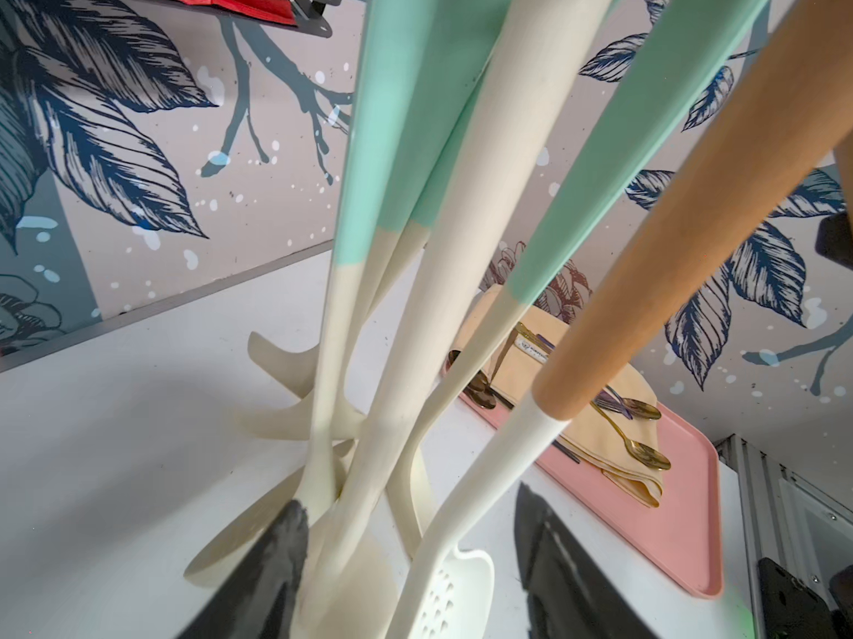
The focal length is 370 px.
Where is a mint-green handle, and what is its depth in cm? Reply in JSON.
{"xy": [644, 124], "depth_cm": 9.4}
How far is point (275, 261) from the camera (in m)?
0.618
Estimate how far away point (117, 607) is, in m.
0.261
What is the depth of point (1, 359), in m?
0.374
